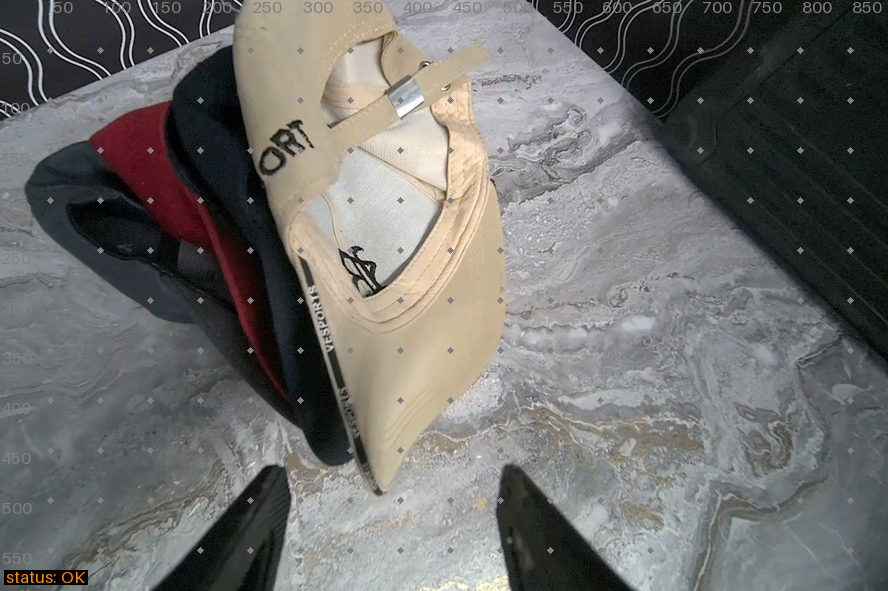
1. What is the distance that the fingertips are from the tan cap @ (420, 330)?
I'd put it at 5 inches.
